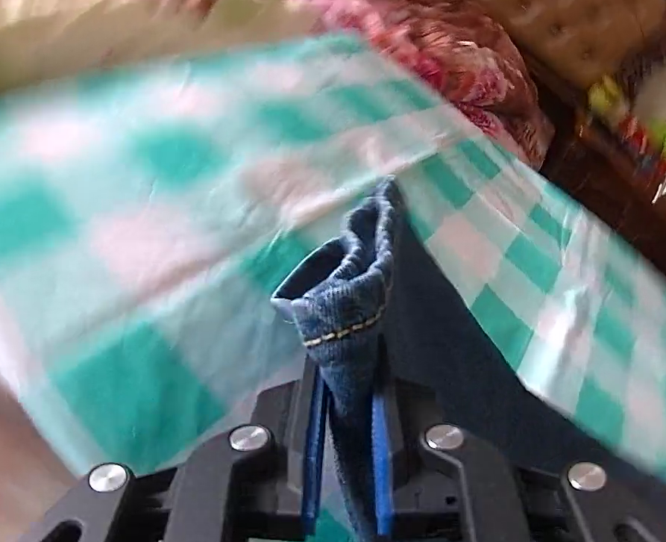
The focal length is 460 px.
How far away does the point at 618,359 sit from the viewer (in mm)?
369

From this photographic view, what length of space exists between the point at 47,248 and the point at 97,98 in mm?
152

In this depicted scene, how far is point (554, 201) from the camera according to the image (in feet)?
1.812

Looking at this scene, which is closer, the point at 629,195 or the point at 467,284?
the point at 467,284

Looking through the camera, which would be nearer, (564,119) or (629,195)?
(629,195)

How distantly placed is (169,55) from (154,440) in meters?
0.420

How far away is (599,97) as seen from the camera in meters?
1.168

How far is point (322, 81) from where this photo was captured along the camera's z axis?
45.1 centimetres

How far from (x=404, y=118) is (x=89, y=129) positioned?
0.330m

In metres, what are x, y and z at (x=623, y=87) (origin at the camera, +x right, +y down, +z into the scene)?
(0.936, -0.575, 1.181)

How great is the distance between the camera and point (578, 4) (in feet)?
3.699

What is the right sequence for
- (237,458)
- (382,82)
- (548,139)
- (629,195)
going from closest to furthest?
(237,458) < (382,82) < (629,195) < (548,139)

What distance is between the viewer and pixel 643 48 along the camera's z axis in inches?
42.54

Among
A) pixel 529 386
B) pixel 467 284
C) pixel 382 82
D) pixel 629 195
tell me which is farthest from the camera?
pixel 629 195

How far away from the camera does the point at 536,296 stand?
379 millimetres

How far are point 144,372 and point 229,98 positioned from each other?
0.833 feet

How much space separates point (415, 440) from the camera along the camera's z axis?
82 mm

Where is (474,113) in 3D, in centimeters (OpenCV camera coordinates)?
(31.9, -35.1, 96.0)

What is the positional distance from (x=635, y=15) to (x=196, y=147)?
145.5cm

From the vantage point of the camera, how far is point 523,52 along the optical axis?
50.25 inches

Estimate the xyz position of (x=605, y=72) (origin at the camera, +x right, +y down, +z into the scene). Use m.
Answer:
(0.874, -0.622, 1.187)

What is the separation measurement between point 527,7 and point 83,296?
153.7 cm

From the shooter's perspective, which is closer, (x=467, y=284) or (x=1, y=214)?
(x=1, y=214)
